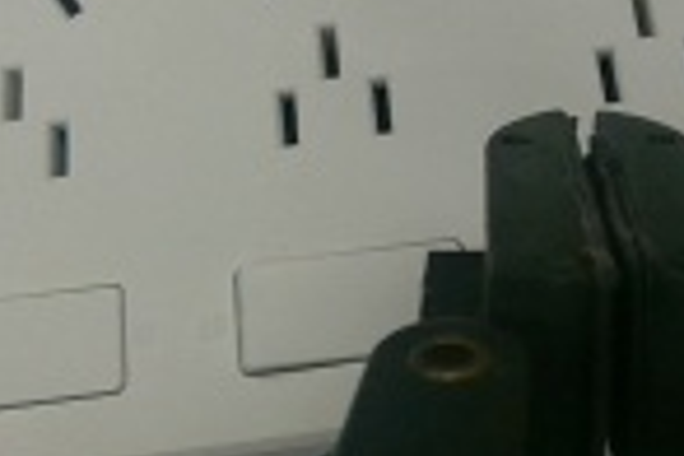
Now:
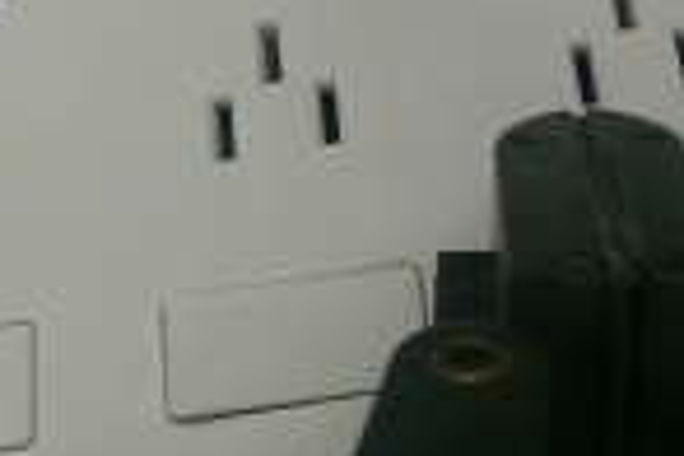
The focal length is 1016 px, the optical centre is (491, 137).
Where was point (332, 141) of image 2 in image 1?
[385, 131]
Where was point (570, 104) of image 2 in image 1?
[580, 105]
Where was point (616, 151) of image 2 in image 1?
[626, 152]
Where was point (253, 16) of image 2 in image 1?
[314, 18]
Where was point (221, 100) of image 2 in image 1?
[285, 92]
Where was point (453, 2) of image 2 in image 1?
[492, 9]
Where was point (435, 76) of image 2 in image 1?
[475, 75]
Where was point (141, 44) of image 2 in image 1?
[214, 41]
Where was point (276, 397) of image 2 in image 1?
[337, 354]
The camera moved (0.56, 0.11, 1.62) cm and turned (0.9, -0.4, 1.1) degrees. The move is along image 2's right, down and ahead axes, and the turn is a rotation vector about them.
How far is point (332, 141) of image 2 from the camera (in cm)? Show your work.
Match in image 1: (385, 131)
Lens distortion: small
Corrected for the turn = (385, 131) rotated by (-0.9, 0.4, -1.1) degrees = (392, 149)
Shift in x = 392 - 332 = 60 px
Pixels from centre = 392 - 491 = -99 px
Depth = (focal length × move right - pixels from centre × move ahead) / shift = (1016 × 0.56 - (-99) × 1.62) / 60 = (568.96 - (-160.38)) / 60 = 729.34 / 60 = 12.2 cm
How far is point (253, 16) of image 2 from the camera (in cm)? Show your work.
Match in image 1: (314, 18)
Lens distortion: small
Corrected for the turn = (314, 18) rotated by (-0.9, 0.4, -1.1) degrees = (320, 38)
Shift in x = 320 - 253 = 67 px
Pixels from centre = 320 - 491 = -171 px
Depth = (focal length × move right - pixels from centre × move ahead) / shift = (1016 × 0.56 - (-171) × 1.62) / 67 = (568.96 - (-277.02)) / 67 = 845.98 / 67 = 12.6 cm
